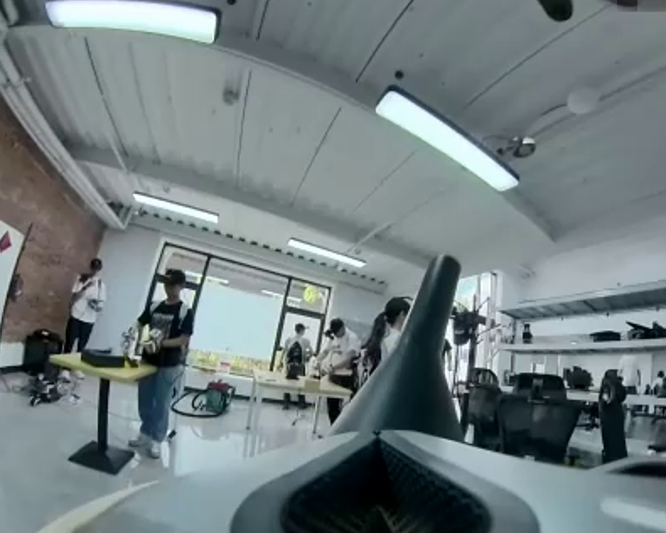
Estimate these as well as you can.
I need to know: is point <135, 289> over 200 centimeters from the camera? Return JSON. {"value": true}
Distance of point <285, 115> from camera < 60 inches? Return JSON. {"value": false}
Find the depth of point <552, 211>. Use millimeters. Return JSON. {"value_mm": 2077}
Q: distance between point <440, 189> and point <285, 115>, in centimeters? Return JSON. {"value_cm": 155.0}
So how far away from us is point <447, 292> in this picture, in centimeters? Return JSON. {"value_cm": 26.5}
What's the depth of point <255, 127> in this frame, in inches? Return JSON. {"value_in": 83.0}
